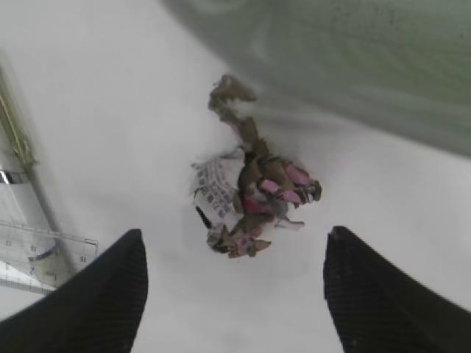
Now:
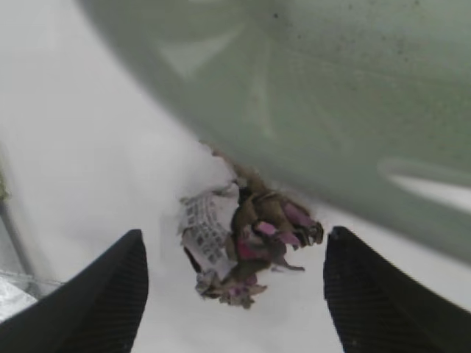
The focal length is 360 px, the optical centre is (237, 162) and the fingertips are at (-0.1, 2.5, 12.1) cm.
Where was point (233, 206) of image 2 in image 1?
[240, 166]
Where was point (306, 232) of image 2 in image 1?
[306, 190]
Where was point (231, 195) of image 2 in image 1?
[237, 158]
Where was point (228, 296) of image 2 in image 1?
[236, 245]
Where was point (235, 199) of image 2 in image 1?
[241, 160]
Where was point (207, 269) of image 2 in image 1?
[217, 224]
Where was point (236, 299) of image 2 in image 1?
[243, 248]
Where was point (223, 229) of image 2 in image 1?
[231, 187]
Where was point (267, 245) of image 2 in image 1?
[270, 202]
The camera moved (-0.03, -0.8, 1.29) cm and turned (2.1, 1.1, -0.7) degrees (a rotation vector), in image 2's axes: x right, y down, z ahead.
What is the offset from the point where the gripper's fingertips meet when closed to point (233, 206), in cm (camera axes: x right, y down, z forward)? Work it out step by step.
Match in image 1: (240, 166)
Lens distortion: small
With the camera's turn undone = (240, 166) rotated by (-2.1, -1.1, 0.7) degrees = (233, 179)
Disparity in y = 179 - 206 = -27 px
Pixels from centre = 179 - 162 = 17 px
Depth = (focal length × move down - pixels from centre × move ahead) / disparity = (360 × (-0.8) - 17 × 1.29) / (-27) = (-288 - 21.93) / (-27) = -309.93 / (-27) = 11.5 cm
Right of the camera = (x - centre x) × depth / focal length = (233 - 237) × 11.5 / 360 = -0.1 cm
Down from the camera = (y - centre y) × depth / focal length = (206 - 162) × 11.5 / 360 = 1.4 cm
Offset = (right, down, depth) - fingertips = (-0.1, 1.4, 11.5) - (-0.1, 2.5, 12.1) = (0.0, -1.1, -0.6) cm
Would the fingertips close on that exact spot? maybe
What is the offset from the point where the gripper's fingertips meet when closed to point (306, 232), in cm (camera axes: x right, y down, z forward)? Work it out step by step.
Match in image 1: (306, 190)
Lens distortion: small
With the camera's turn undone = (306, 190) rotated by (-2.1, -1.1, 0.7) degrees = (299, 204)
Disparity in y = 204 - 232 = -28 px
Pixels from centre = 204 - 162 = 42 px
Depth = (focal length × move down - pixels from centre × move ahead) / disparity = (360 × (-0.8) - 42 × 1.29) / (-28) = (-288 - 54.18) / (-28) = -342.18 / (-28) = 12.2 cm
Right of the camera = (x - centre x) × depth / focal length = (306 - 237) × 12.2 / 360 = 2.3 cm
Down from the camera = (y - centre y) × depth / focal length = (232 - 162) × 12.2 / 360 = 2.4 cm
Offset = (right, down, depth) - fingertips = (2.3, 2.4, 12.2) - (-0.1, 2.5, 12.1) = (2.4, -0.1, 0.1) cm
Would the fingertips close on that exact spot? maybe
